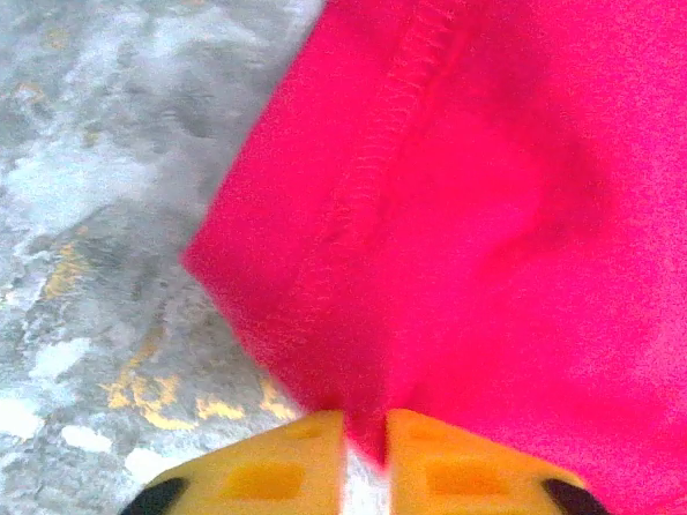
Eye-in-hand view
> What depth does the camera see the spot at column 438, row 292 at?
98 mm
> Tell me the distance from the camera to the spot at column 669, row 43.
91 mm
> Say the depth of the spot at column 230, row 456.
70 mm
> What's the distance between the spot at column 311, row 187 and the spot at column 95, row 296?
45 mm
> distance camera the spot at column 311, row 187
88 mm
> please estimate depth for the spot at column 404, row 431
78 mm
> How far away does the spot at column 95, row 296 sit from the point where this was shot?
85 mm
> Depth reading at the spot at column 256, row 263?
89 mm
